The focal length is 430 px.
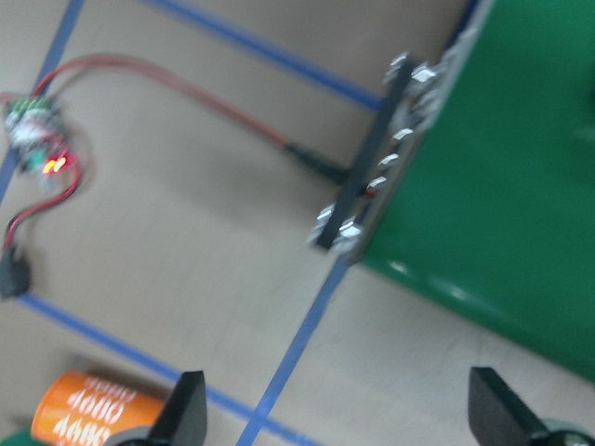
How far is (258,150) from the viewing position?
29.3 centimetres

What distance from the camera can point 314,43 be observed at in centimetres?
28.4

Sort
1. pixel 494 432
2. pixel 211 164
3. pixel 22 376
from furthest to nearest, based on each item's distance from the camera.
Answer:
1. pixel 22 376
2. pixel 211 164
3. pixel 494 432

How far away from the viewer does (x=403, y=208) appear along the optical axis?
0.22m

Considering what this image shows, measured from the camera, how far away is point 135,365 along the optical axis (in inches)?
12.39

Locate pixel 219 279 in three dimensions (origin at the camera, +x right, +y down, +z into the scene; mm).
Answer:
(-56, 38, 303)

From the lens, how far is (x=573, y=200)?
0.21 meters

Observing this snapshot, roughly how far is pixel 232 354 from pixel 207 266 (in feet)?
0.22

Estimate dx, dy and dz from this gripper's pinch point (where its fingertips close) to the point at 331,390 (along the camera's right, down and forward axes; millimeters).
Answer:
(10, 60, 144)

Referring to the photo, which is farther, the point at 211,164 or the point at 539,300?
the point at 211,164

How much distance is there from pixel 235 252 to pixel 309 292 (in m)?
0.06

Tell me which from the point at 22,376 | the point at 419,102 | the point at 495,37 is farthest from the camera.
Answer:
the point at 22,376

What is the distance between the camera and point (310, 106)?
28.8cm

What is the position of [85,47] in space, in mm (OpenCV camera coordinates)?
(-148, -122, 296)

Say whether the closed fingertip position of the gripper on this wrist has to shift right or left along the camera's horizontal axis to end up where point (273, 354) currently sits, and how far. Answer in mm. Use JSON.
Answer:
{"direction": "left", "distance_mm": 31}

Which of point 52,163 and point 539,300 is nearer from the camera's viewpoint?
point 539,300

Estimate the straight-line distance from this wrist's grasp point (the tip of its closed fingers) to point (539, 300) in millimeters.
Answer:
123

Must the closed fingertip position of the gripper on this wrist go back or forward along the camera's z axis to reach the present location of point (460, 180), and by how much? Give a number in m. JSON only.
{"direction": "forward", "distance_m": 0.054}

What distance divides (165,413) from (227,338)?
0.19 metres

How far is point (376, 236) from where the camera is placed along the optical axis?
8.67 inches

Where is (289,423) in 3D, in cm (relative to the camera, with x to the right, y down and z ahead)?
(-0.8, 14.2, 30.9)

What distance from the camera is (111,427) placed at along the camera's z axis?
0.907 ft

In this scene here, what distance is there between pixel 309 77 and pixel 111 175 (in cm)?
15.3

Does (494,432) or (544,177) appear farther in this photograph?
(544,177)

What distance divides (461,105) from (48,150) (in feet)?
0.88

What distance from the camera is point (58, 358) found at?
1.045 feet

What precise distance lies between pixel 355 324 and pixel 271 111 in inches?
6.19
